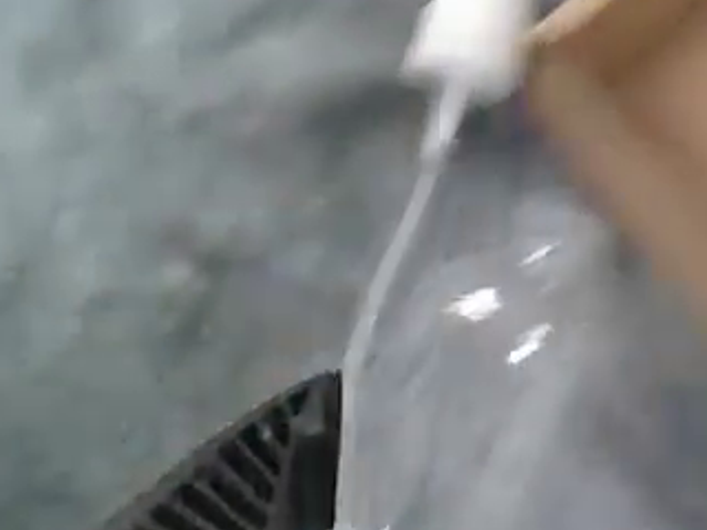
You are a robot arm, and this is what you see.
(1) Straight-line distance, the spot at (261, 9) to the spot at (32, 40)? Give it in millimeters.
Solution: 58
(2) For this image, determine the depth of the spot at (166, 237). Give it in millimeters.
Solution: 245
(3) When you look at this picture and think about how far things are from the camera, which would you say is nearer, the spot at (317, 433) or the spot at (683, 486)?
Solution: spot at (317, 433)
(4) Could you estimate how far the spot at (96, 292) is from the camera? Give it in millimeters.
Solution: 245
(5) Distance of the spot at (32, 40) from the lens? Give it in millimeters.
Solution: 259
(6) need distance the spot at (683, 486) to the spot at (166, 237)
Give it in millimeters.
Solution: 134
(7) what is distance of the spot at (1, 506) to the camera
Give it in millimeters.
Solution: 238
